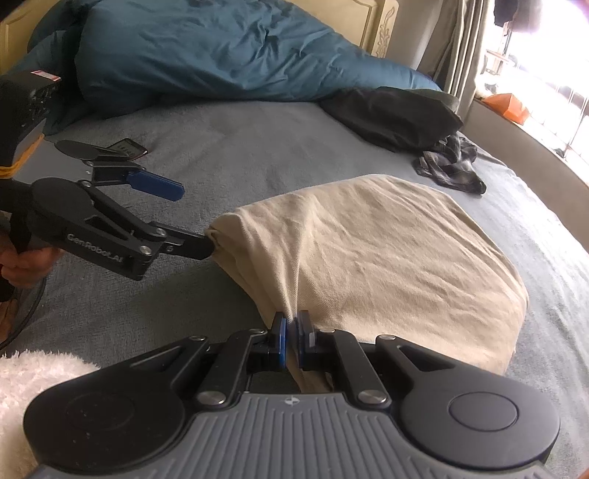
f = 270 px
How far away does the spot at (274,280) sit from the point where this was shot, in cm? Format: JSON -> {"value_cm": 14.6}
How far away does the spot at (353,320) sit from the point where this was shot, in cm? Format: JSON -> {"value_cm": 14.8}
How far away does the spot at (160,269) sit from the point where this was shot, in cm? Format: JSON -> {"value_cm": 21.0}
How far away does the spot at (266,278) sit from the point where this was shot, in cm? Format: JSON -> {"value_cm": 15.0}
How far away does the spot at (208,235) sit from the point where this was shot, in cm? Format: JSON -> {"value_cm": 18.5}
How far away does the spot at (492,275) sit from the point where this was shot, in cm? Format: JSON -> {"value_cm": 20.9}
